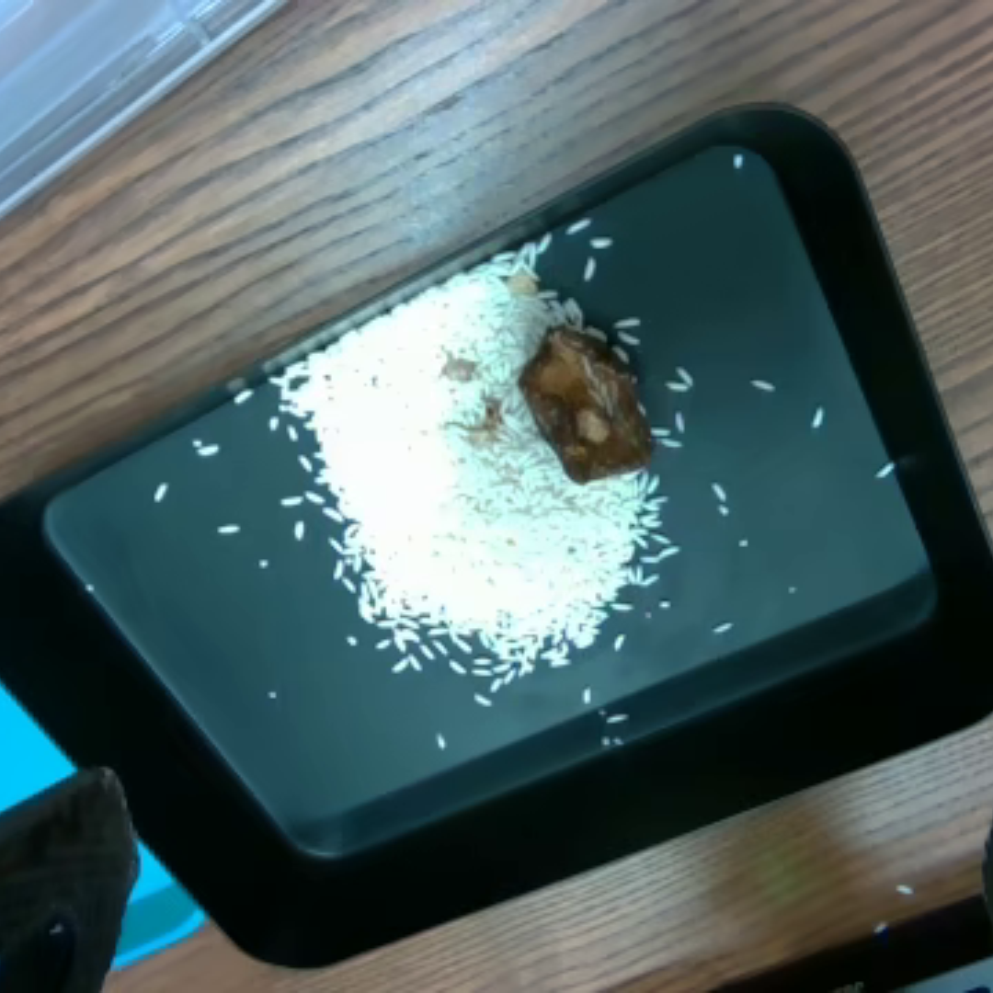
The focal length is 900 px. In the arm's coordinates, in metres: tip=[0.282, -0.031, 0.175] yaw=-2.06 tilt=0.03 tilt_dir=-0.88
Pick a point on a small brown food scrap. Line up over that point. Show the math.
Small brown food scrap: at (577, 384)
Where the gripper would land: (553, 389)
Gap right in the image ~ 0.007 m
Gap up in the image ~ 0.002 m
Image right, in the arm's axes = (cos(yaw), sin(yaw)) = (cos(-2.06), sin(-2.06)) = (-0.470, -0.883)
Image up, in the arm's axes = (-sin(yaw), cos(yaw)) = (0.883, -0.470)
Move = gap right * image right + gap up * image up = 0.007 * (-0.470, -0.883) + 0.002 * (0.883, -0.470) = (-0.002, -0.007) m
New position = tip + move = (0.282, -0.031) + (-0.002, -0.007) = (0.280, -0.038) m
Length of the move = sqrt((-0.002)**2 + (-0.007)**2) = 0.007 m
Lined up to begin with (within 0.02 m)? 0.007 < 0.02, so yes
